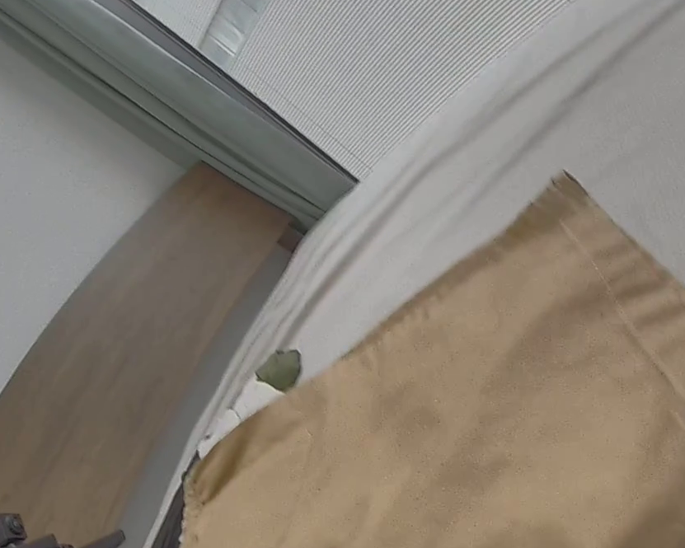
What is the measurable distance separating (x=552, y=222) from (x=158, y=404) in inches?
42.82

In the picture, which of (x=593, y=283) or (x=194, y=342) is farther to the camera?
(x=194, y=342)

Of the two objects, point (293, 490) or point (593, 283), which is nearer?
point (593, 283)

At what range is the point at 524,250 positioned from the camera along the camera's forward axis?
247mm

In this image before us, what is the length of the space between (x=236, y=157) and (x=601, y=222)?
54.44 inches

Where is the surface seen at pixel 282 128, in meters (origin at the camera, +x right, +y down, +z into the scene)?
(-0.201, -0.456, 1.379)

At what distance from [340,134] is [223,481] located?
3.739 feet

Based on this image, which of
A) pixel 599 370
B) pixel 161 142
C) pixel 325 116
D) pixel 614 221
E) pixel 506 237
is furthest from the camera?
pixel 161 142

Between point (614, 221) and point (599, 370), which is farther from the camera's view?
point (614, 221)

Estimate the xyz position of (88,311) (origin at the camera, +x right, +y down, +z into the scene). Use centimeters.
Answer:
(-68.1, 7.9, 111.6)

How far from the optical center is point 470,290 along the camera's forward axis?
274 millimetres

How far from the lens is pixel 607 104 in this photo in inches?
11.31

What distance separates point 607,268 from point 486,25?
1.024 meters

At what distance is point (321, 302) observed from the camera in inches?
27.30

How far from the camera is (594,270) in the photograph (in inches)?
6.78

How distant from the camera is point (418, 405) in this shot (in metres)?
0.230

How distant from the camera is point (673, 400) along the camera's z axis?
0.313 feet

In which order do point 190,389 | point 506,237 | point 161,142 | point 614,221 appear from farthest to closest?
point 161,142 > point 190,389 > point 506,237 > point 614,221

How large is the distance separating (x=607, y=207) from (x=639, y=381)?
132 millimetres

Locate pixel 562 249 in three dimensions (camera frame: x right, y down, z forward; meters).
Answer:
(0.117, -0.016, 0.211)

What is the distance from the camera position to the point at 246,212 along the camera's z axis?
1499mm

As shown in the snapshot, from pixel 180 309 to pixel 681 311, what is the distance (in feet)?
4.117

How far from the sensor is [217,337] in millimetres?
1271
